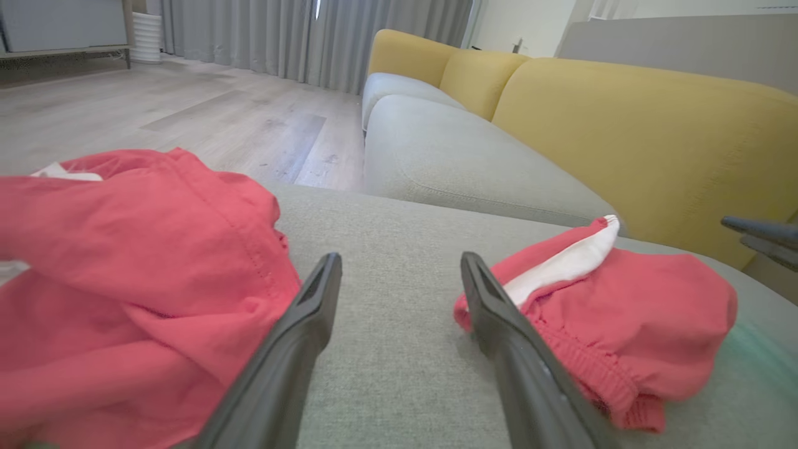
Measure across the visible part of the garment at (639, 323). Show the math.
Real size ≈ 15.0 cm
Edge pixels: (552, 238), (703, 385)
Size in pixels = √((703 - 552)² + (385 - 238)²) = 211 px
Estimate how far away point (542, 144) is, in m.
1.11
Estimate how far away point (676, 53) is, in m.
0.99
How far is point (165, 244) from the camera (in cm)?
14.8
